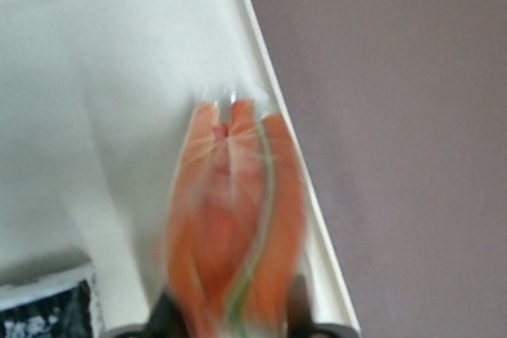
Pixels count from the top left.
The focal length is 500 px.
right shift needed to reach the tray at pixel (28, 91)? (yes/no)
no
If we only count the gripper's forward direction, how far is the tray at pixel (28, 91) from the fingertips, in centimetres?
around 8.4 cm
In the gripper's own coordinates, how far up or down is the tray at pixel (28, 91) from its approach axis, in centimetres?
up: 6.0 cm
